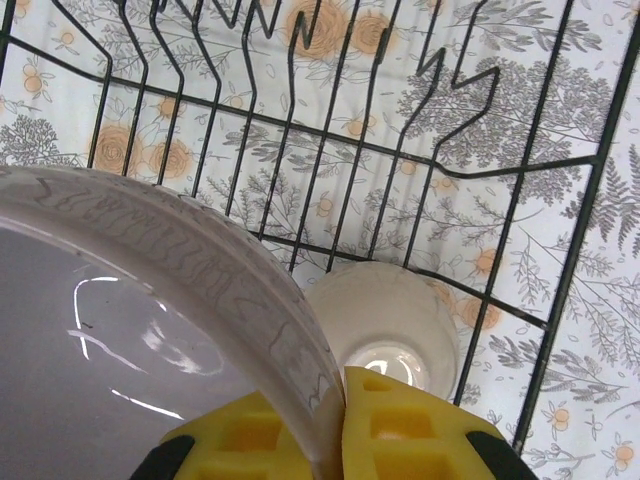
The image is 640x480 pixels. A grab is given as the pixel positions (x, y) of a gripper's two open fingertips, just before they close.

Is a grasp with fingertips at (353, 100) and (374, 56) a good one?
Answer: No

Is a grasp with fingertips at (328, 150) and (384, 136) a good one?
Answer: No

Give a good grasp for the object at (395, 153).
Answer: [[347, 166], [365, 121]]

